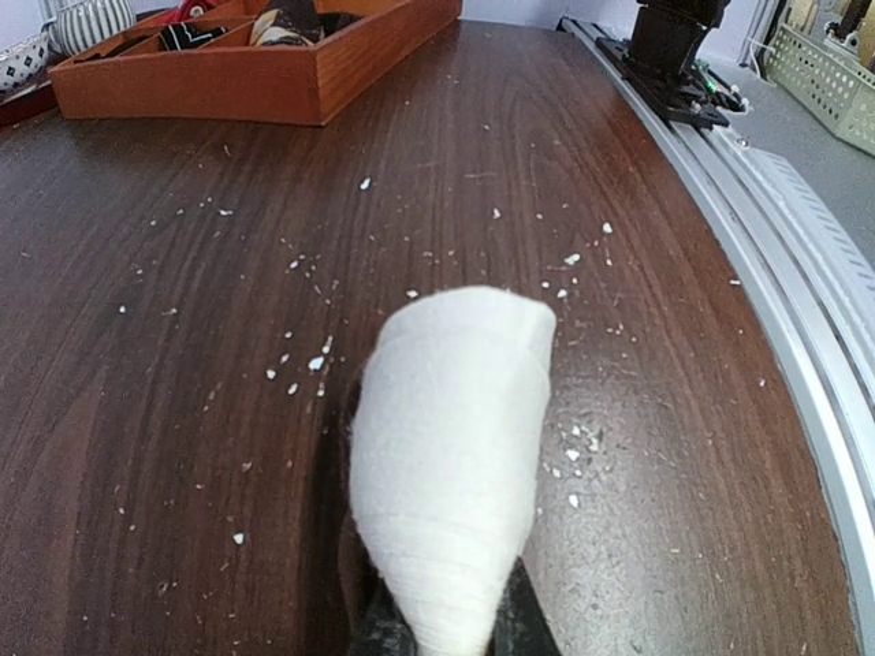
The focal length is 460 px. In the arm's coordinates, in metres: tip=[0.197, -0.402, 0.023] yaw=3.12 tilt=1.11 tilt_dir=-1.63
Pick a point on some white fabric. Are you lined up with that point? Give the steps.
White fabric: at (447, 422)
Going straight down, the gripper lands at: (454, 576)
Gap right in the image ~ -0.004 m
Gap up in the image ~ 0.024 m
Image right, in the arm's axes = (cos(yaw), sin(yaw)) = (cos(3.12), sin(3.12)) = (-1.000, 0.022)
Image up, in the arm's axes = (-sin(yaw), cos(yaw)) = (-0.022, -1.000)
Move = gap right * image right + gap up * image up = -0.004 * (-1.000, 0.022) + 0.024 * (-0.022, -1.000) = (0.003, -0.024) m
Target = tip + move = (0.197, -0.402) + (0.003, -0.024) = (0.200, -0.426) m
Length of the move = sqrt(0.003**2 + (-0.024)**2) = 0.024 m
Lined up (within 0.02 m)? 0.024 >= 0.02, so no
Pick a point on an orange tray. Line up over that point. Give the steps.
Orange tray: at (235, 81)
Going straight down, the gripper lands at: (454, 576)
Gap right in the image ~ -0.134 m
Gap up in the image ~ 0.245 m
Image right, in the arm's axes = (cos(yaw), sin(yaw)) = (cos(3.12), sin(3.12)) = (-1.000, 0.022)
Image up, in the arm's axes = (-sin(yaw), cos(yaw)) = (-0.022, -1.000)
Move = gap right * image right + gap up * image up = -0.134 * (-1.000, 0.022) + 0.245 * (-0.022, -1.000) = (0.129, -0.248) m
Target = tip + move = (0.197, -0.402) + (0.129, -0.248) = (0.326, -0.650) m
Length of the move = sqrt(0.129**2 + (-0.248)**2) = 0.280 m
Lined up before moving (within 0.02 m)? 0.280 >= 0.02, so no
